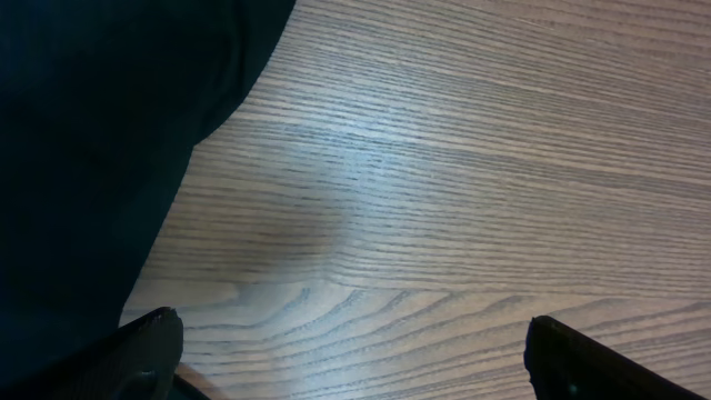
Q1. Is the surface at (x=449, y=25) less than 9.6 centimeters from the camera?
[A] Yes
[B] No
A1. B

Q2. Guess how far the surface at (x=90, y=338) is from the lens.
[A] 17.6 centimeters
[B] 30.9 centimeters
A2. A

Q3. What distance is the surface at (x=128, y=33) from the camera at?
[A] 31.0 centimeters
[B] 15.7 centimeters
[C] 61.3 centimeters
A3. B

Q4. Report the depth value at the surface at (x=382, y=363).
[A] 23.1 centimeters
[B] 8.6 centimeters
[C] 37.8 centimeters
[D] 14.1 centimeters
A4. A

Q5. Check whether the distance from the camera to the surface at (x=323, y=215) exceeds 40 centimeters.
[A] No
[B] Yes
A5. A

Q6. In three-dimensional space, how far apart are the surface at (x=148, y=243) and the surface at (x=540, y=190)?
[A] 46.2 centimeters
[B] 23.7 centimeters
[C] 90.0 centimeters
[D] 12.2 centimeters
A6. B

